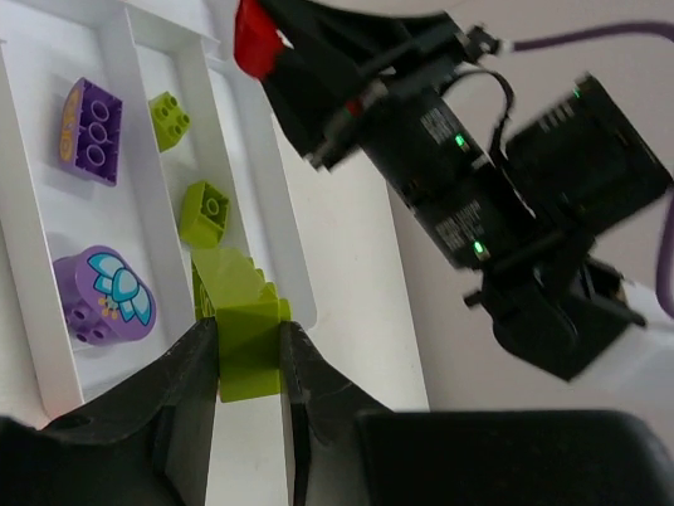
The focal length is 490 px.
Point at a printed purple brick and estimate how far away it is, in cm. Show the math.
Location: (92, 111)
Opposite edges: (62, 129), (119, 134)
Size in the image = sqrt((119 - 62)^2 + (134 - 129)^2) = 57 px
Actual size ≈ 3.6 cm
Depth = focal length * actual size / size in the image = 490 * 3.6 / 57 = 30.9 cm
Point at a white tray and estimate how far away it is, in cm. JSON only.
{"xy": [34, 29], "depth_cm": 31.0}
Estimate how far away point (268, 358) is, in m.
0.148
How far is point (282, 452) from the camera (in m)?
0.439
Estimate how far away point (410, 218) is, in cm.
84.2
